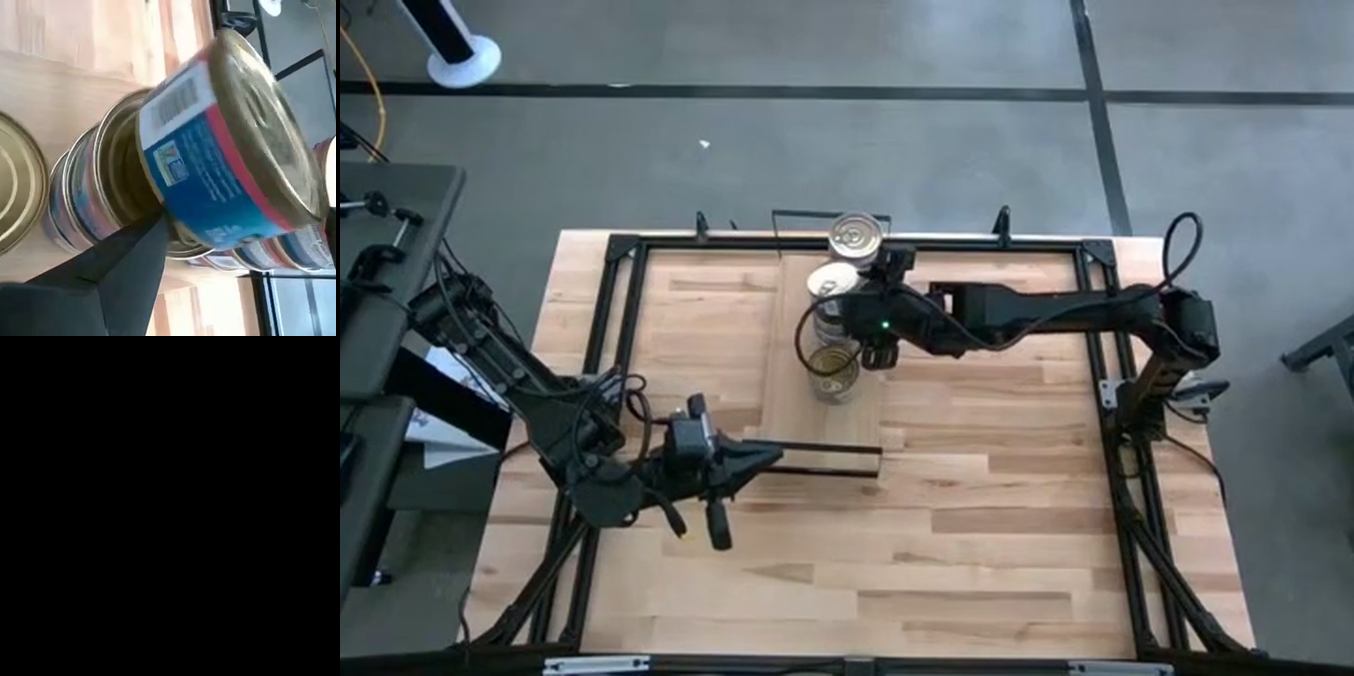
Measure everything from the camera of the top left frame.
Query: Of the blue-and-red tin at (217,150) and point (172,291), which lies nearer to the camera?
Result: blue-and-red tin at (217,150)
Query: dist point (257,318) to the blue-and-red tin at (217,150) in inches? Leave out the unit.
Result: 14.2
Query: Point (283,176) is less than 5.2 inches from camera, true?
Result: yes
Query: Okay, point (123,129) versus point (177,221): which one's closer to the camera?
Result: point (177,221)
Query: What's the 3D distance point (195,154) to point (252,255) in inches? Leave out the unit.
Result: 5.2
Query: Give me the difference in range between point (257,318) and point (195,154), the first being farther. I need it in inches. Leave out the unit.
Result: 11.1
